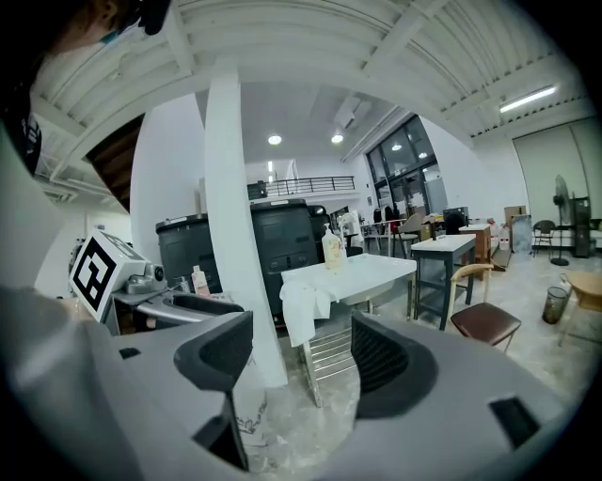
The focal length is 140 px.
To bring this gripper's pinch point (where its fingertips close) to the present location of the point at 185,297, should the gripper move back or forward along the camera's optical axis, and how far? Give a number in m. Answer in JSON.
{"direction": "forward", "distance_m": 0.041}

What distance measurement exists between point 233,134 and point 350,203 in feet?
23.449

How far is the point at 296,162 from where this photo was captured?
19.963ft

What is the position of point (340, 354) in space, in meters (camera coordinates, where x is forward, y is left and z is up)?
(0.778, -0.260, -0.727)

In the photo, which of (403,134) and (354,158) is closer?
(403,134)

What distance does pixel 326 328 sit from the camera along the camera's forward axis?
1.016 meters

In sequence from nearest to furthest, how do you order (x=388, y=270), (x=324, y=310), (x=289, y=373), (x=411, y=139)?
(x=324, y=310), (x=388, y=270), (x=289, y=373), (x=411, y=139)

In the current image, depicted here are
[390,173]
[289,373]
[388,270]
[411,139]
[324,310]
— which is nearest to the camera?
[324,310]

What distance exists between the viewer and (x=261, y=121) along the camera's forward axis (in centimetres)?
398.8

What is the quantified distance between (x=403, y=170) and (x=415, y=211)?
1.663m

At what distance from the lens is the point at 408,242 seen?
243.5 cm

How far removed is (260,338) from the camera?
74.8cm

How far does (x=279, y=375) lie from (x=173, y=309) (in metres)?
1.085

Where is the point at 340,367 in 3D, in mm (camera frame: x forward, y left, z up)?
(666, -239, -732)

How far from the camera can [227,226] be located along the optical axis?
0.698 metres

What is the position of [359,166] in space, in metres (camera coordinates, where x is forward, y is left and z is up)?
(6.311, -2.971, 3.877)

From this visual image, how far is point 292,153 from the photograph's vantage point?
567.7cm

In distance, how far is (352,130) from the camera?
4844mm

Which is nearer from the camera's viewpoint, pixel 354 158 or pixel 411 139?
pixel 411 139

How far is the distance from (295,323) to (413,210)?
6.199 metres

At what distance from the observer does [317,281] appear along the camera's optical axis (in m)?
0.692

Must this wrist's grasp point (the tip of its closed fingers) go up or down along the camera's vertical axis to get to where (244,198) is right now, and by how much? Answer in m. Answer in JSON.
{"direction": "up", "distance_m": 0.299}

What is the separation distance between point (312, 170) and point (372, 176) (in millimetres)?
2955

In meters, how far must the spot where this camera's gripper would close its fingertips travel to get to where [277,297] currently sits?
1.026

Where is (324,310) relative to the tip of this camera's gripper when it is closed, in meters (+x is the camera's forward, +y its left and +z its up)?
(0.379, -0.096, -0.189)

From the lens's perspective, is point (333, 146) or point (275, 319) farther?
point (333, 146)

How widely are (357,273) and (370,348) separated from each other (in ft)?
2.370
